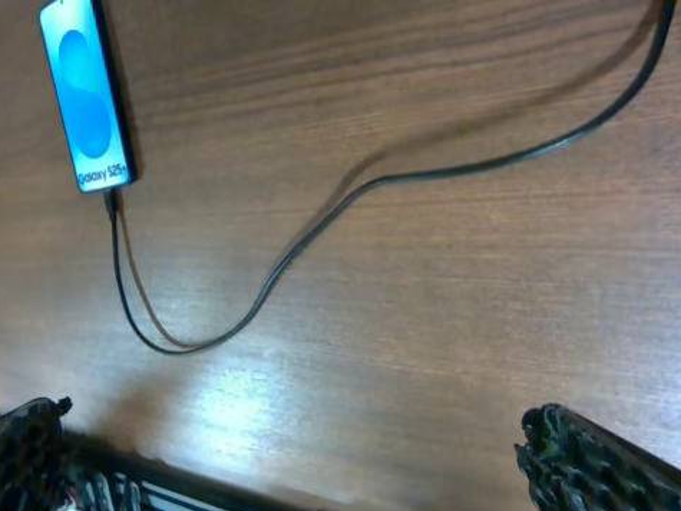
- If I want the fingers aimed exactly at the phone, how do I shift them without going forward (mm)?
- 182 mm left and 89 mm up
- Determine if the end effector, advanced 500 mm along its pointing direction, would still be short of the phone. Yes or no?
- no
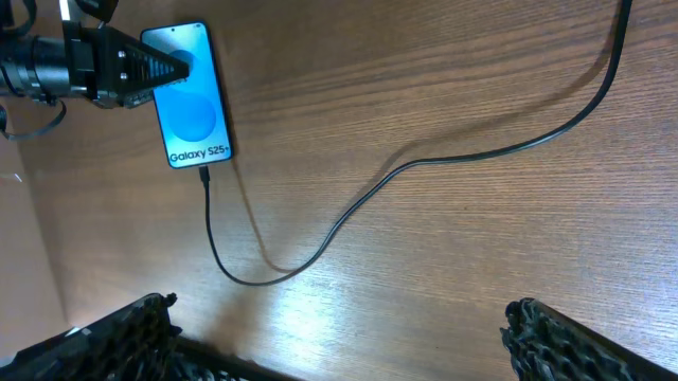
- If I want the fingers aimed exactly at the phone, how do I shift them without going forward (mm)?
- 171 mm left and 1 mm up
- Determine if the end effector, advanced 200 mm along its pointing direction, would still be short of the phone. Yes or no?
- yes
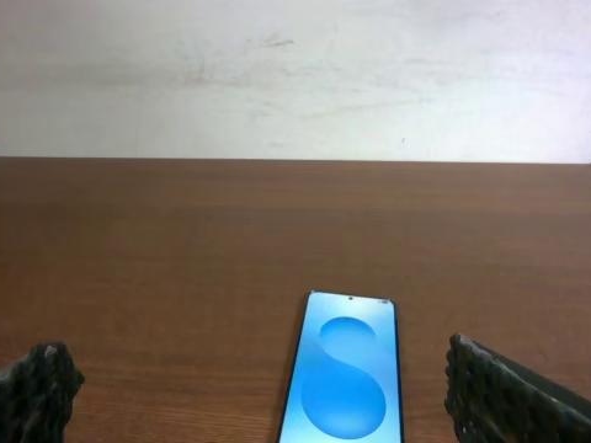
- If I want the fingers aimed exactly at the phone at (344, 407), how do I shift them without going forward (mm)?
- 52 mm right and 146 mm down
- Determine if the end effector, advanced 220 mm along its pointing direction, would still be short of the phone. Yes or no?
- no
